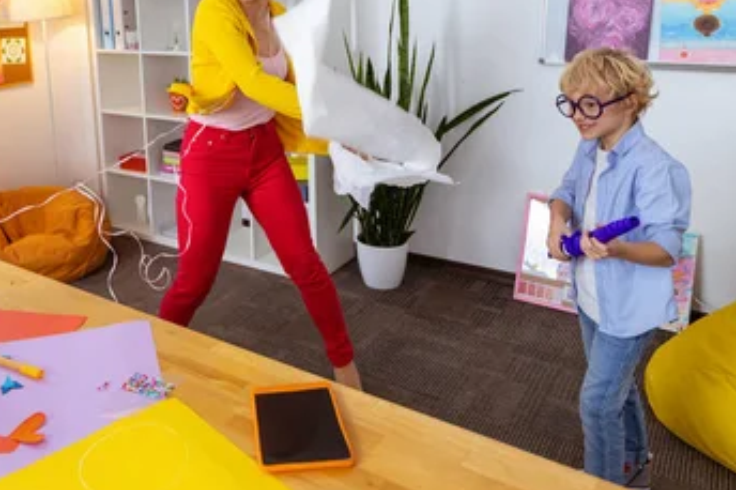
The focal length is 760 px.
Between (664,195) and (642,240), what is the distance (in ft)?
0.36

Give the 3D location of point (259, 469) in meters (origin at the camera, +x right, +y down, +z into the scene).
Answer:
(-0.15, 0.32, 1.10)

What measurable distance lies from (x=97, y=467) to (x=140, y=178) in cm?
332

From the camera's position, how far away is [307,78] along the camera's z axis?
1.45 metres

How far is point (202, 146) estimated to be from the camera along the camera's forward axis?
2092 millimetres

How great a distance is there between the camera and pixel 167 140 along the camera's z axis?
13.2 ft

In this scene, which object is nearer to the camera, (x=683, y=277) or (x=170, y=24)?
(x=683, y=277)

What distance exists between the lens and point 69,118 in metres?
4.20

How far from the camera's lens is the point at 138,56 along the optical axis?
400 centimetres

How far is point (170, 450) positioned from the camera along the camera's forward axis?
1.13 metres

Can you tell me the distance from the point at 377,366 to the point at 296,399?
155 cm

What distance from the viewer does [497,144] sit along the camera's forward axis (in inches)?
132

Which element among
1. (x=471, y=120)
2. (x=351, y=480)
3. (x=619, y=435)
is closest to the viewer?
(x=351, y=480)

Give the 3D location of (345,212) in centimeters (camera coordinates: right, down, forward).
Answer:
(-11, -16, 368)

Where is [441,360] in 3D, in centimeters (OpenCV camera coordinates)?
(27, 42, 282)

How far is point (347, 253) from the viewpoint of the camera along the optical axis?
3.72 m

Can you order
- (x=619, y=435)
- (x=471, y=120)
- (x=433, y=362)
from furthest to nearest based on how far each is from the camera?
(x=471, y=120)
(x=433, y=362)
(x=619, y=435)

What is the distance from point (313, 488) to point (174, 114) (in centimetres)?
308

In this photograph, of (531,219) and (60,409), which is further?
(531,219)

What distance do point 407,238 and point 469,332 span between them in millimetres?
575

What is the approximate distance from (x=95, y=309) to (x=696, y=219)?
7.84 feet

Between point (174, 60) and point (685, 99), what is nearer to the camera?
point (685, 99)

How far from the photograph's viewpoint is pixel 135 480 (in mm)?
1069
